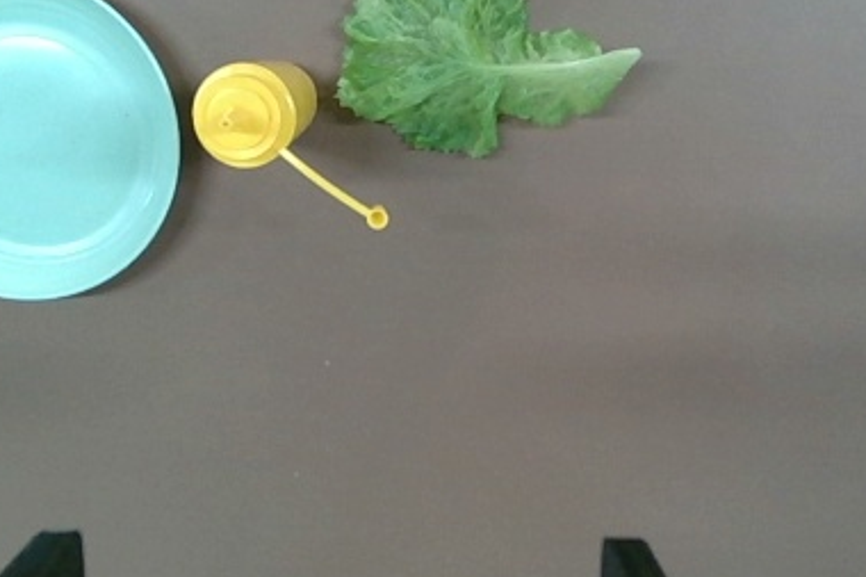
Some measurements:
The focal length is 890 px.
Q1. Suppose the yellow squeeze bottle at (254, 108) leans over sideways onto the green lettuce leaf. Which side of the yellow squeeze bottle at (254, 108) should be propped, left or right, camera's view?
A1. right

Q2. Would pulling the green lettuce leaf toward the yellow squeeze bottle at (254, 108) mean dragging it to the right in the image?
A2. no

